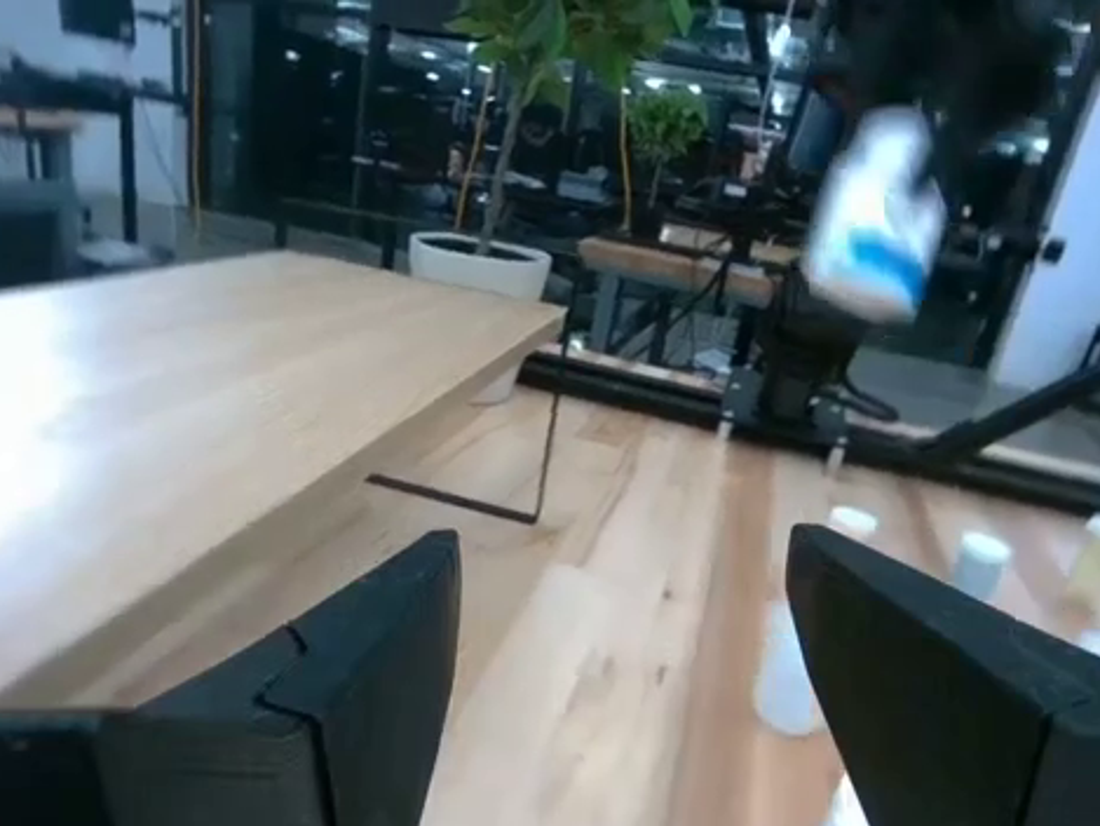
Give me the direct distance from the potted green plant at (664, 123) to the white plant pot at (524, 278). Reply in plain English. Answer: That's roughly 238.5 cm.
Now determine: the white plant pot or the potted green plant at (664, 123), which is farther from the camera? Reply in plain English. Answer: The potted green plant, by depth.
